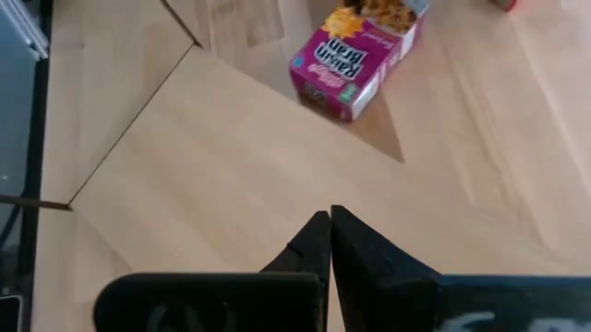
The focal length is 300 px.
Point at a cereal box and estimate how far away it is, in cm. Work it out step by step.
Location: (354, 51)
Edges: (327, 18), (392, 69)
Size in the image = √((392 - 327)² + (69 - 18)²) = 83 px
Physical size ≈ 7.8 cm
Distance = focal length × physical size / size in the image = 300 × 7.8 / 83 = 28.2 cm
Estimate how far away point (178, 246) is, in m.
0.25
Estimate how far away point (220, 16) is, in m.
0.36
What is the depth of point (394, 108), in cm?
29.1
